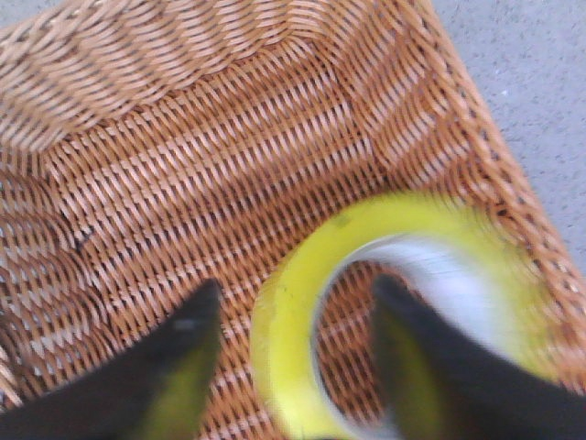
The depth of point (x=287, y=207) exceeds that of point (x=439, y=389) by 17.5 cm.
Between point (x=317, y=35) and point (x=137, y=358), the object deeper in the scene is point (x=317, y=35).
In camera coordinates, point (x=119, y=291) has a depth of 23.1 cm.
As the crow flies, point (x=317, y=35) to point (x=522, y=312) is 17.1 cm.
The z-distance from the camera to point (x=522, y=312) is 20.3 cm.
